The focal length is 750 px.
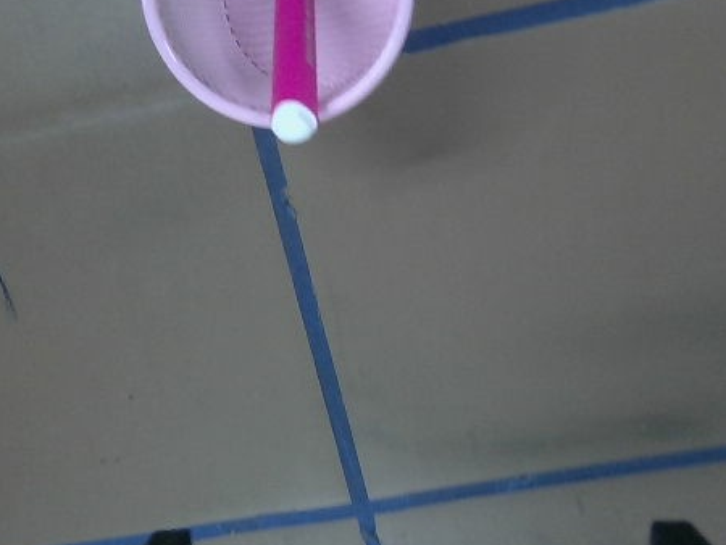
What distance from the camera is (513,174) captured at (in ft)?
1.174

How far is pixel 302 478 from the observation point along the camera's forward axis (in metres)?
0.421

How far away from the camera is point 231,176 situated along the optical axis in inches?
14.43

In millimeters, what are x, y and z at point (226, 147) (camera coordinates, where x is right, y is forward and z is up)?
(-66, 362, 60)

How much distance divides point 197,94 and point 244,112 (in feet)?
0.055

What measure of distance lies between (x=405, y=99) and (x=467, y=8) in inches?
1.88

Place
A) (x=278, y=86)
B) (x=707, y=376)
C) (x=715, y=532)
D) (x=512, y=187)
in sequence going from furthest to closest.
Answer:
1. (x=715, y=532)
2. (x=707, y=376)
3. (x=512, y=187)
4. (x=278, y=86)

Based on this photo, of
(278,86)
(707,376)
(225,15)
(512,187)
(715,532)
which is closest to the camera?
(278,86)

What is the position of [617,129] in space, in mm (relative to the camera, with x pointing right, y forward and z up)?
(118, 348, 66)

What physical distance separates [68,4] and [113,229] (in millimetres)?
108

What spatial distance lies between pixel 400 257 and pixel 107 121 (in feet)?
0.515

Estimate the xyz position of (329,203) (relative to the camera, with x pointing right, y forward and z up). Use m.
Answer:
(-0.016, 0.368, 0.034)

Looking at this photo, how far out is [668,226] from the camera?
0.362 m

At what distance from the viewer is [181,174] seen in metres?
0.368

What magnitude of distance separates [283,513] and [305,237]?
0.543ft

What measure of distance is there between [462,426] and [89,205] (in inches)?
8.85

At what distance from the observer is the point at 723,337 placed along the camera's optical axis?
378mm

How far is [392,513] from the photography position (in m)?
0.425

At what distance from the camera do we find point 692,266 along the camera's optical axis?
14.45 inches

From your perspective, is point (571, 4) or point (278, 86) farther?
point (571, 4)

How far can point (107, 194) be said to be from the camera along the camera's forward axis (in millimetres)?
373

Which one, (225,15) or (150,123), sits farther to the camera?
(150,123)

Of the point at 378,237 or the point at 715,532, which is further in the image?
the point at 715,532
